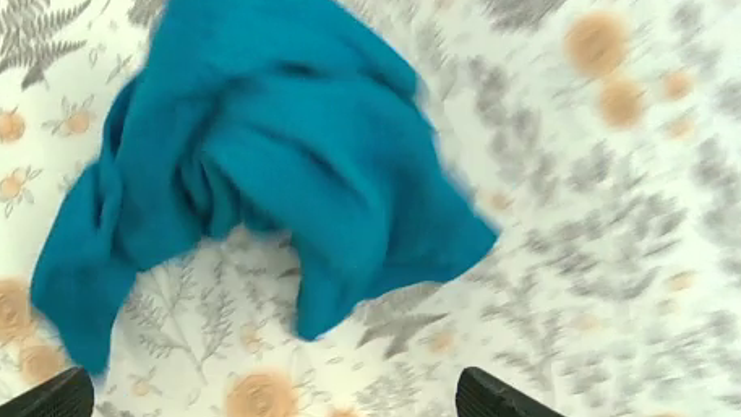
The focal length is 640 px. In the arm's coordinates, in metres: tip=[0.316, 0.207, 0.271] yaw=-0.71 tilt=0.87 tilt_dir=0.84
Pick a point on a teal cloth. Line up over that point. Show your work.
Teal cloth: pixel (269, 116)
Going straight down, the gripper lands at: (269, 330)
Gap right in the picture ≈ 0.000 m
Gap up in the picture ≈ 0.084 m
Picture right, in the arm's axes = (cos(yaw), sin(yaw)) = (cos(-0.71), sin(-0.71)) = (0.758, -0.652)
Picture up, in the arm's axes = (-sin(yaw), cos(yaw)) = (0.652, 0.758)
Move = gap right · picture right + gap up · picture up = 0.000 · (0.758, -0.652) + 0.084 · (0.652, 0.758) = (0.055, 0.064) m
Target = tip + move = (0.316, 0.207) + (0.055, 0.064) = (0.371, 0.271) m
Length of the move = √(0.055² + 0.064²) = 0.084 m
Lined up before the move (within 0.02 m)? 0.084 ≥ 0.02, so no
